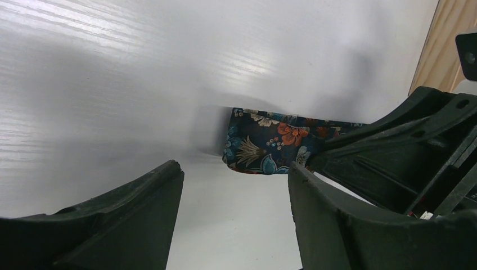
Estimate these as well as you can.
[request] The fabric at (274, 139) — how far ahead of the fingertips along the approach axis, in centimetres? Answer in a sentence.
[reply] The fingertips would draw even with the fabric at (274, 139) after a forward move of 3.4 centimetres.
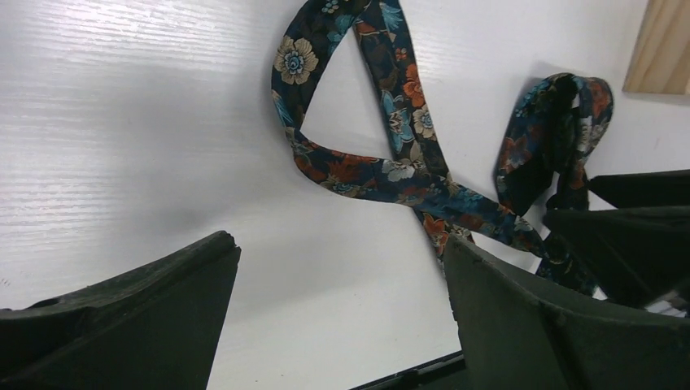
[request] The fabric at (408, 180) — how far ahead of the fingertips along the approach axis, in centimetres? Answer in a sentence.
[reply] The fingertips would draw even with the fabric at (408, 180) after a forward move of 6.1 centimetres.
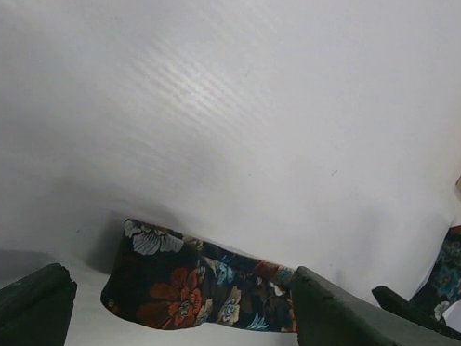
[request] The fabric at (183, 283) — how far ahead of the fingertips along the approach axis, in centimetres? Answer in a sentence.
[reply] The fingertips would draw even with the fabric at (183, 283) after a forward move of 0.7 centimetres.
